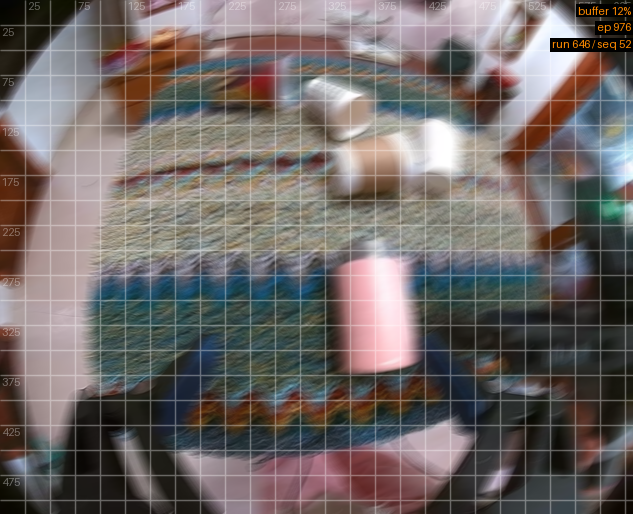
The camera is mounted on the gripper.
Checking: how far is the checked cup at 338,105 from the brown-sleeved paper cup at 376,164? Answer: 9.9 centimetres
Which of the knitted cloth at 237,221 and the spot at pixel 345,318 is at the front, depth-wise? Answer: The spot at pixel 345,318
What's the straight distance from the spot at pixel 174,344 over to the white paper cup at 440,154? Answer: 37.0 centimetres
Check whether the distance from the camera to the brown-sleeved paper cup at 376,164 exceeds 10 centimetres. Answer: Yes
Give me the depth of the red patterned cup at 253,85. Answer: 25.5 centimetres
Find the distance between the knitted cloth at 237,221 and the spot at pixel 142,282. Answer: 12.8 centimetres
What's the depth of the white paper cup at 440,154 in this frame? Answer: 25.4 centimetres
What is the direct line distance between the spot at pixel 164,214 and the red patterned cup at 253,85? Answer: 20.6 centimetres
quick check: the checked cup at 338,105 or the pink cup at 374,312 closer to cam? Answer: The pink cup
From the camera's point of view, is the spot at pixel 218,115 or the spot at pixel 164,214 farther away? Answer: The spot at pixel 218,115
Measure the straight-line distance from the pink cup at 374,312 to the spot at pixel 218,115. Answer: 34.6 centimetres
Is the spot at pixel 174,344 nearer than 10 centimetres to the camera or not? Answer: No
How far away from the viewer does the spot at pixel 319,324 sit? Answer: 22.9 centimetres
